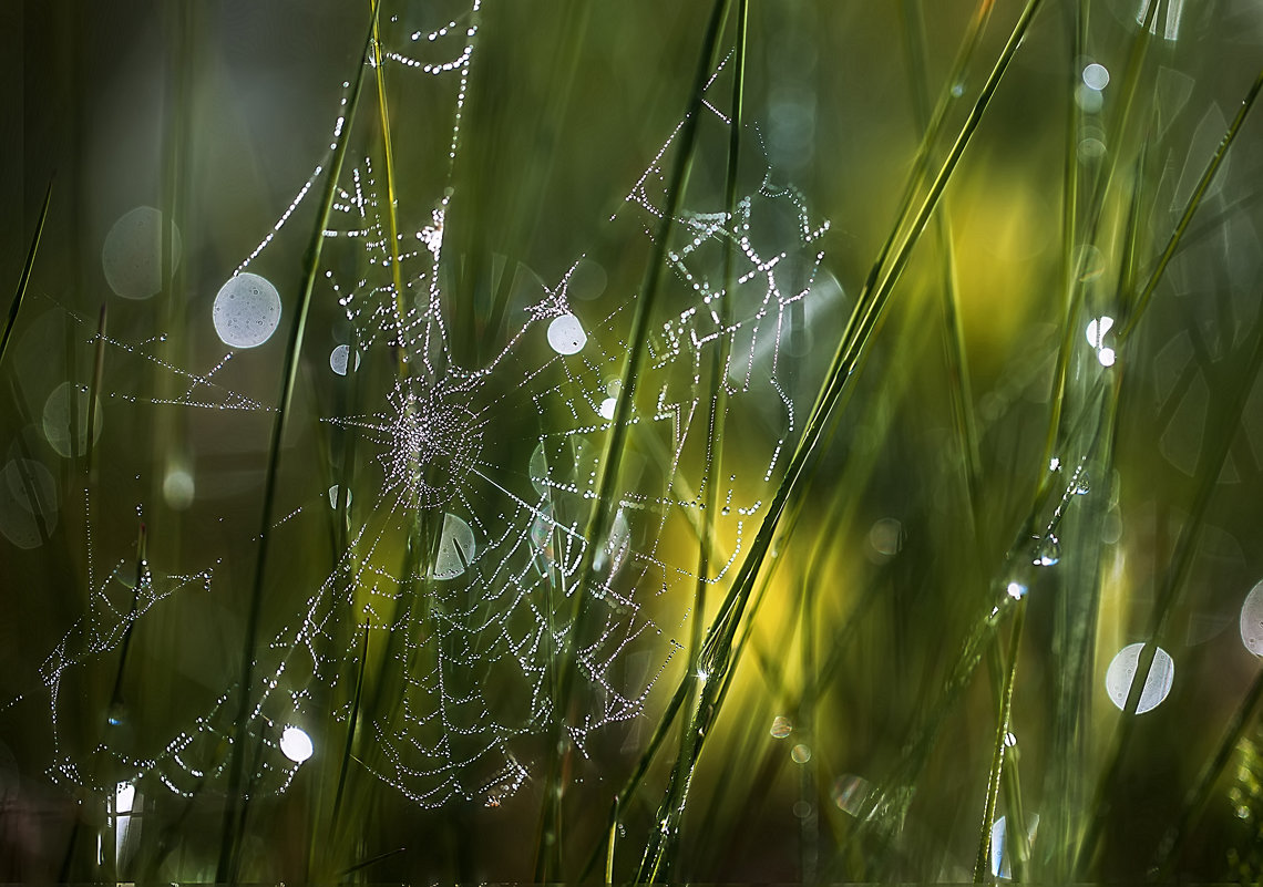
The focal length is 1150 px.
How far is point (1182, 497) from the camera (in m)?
0.231
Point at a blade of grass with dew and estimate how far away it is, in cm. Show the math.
Pixel: (841, 373)
Endpoints: (695, 726), (1034, 0)
Span in pixels = sqrt((1034 - 695)^2 + (726 - 0)^2) = 801 px
Real span: about 13.0 cm
Distance = focal length * real span / span in pixels = 1150 * 13.0 / 801 = 18.7 cm
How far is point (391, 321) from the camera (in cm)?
22.3
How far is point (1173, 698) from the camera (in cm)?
22.8
